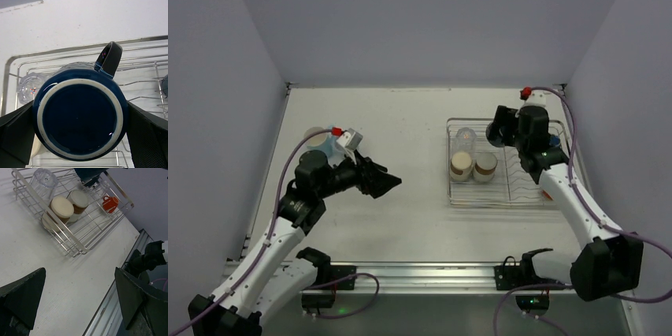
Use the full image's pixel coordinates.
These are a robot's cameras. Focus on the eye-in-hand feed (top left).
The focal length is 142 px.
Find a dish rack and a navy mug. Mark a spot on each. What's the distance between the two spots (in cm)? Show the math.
Dish rack: at (8, 72), depth ≈ 28.7 cm
Navy mug: at (80, 117), depth ≈ 10.7 cm
Gap in the image plane ≈ 15.6 cm
Depth gap = 28.7 − 10.7 = 18.0 cm
Straight-line distance = √(gap in the image plane² + depth gap²) = √(15.6² + 18.0²) = 23.8 cm
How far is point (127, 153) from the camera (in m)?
0.313
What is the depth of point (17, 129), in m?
0.095
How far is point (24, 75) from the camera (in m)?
0.397
